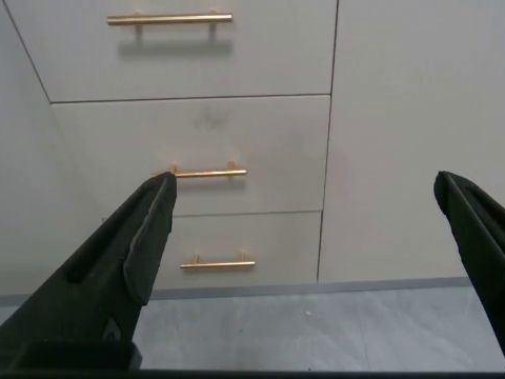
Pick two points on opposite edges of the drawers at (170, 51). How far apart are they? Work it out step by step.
Physical span ≈ 39.9 cm
Edge pixels: (29, 51), (329, 51)
Span in the image = 329 - 29 = 300 px
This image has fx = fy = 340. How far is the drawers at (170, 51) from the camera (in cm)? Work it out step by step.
Distance = focal length * physical span / span in the image = 340 * 39.9 / 300 = 45.2 cm
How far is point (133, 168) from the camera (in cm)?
57.4
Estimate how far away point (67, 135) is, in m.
0.53
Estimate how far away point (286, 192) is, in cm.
62.4
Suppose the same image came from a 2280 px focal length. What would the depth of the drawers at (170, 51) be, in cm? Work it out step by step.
Distance = focal length * physical span / span in the image = 2280 * 39.9 / 300 = 303.2 cm
